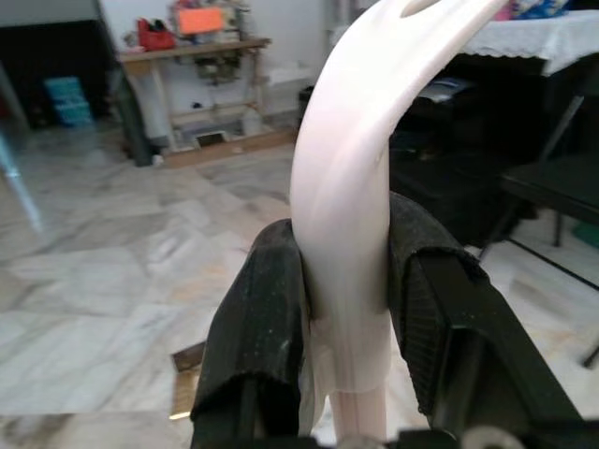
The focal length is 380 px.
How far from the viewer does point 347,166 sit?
63 mm

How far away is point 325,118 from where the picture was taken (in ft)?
0.22

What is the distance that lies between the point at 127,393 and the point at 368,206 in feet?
3.68

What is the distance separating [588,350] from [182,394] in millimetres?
1049

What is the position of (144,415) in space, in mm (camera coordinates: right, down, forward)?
(-381, 483, 928)

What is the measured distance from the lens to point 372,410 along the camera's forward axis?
10.7 centimetres

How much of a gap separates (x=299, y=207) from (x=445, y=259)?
28 millimetres

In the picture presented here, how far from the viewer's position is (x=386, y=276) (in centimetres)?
7.9

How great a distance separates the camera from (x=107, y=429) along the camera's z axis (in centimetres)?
90.2

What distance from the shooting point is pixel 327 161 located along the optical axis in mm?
65

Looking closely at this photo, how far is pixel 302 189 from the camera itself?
70mm

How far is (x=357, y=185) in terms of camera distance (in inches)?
2.54

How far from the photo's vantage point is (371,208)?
6.7cm

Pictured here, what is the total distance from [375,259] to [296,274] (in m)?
0.02

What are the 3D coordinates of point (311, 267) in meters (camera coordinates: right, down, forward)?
(0.002, 0.009, 0.075)

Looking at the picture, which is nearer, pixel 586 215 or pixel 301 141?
pixel 301 141

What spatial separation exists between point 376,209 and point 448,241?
1.6 cm

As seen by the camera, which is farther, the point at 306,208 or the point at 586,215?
the point at 586,215

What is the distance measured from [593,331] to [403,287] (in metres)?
1.27

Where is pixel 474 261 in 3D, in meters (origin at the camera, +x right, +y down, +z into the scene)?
(0.031, 0.007, 0.067)
